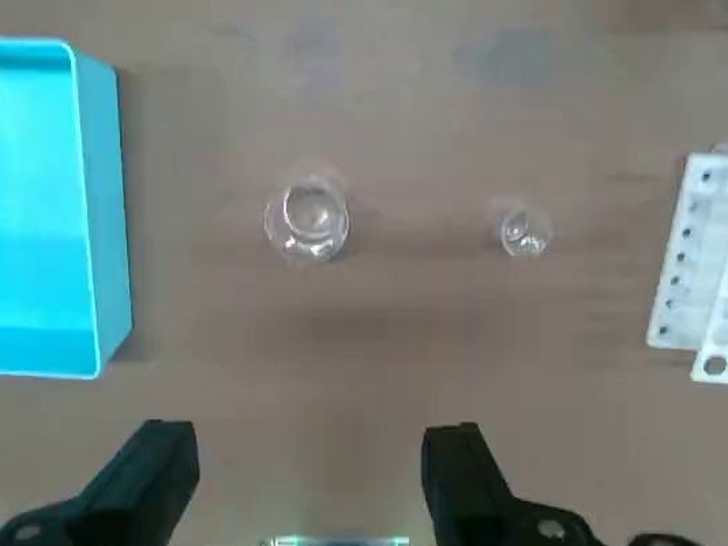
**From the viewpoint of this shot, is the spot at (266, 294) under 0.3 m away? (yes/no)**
no

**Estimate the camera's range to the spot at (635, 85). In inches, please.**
21.8 in

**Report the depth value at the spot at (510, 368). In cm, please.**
63.7 cm

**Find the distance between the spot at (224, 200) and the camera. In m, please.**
0.582 m

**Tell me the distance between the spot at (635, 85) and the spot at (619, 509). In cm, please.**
52.5 cm

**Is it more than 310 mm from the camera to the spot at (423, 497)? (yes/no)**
yes

